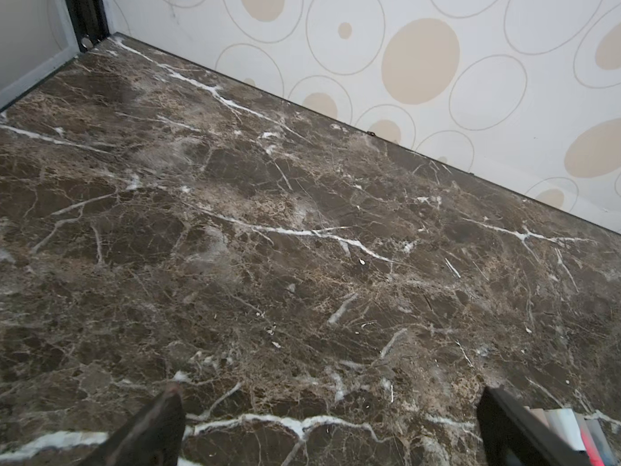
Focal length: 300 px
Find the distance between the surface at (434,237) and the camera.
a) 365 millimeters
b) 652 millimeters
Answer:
a
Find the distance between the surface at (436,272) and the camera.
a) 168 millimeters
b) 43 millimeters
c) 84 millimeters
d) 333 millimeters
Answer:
d
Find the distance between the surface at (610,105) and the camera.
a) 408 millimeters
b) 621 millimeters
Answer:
a
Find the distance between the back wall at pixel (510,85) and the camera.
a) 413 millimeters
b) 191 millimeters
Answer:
a
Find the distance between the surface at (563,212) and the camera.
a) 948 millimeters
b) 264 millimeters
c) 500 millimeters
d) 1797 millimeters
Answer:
c
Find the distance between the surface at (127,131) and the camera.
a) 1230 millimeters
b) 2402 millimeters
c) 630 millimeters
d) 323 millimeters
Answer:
d
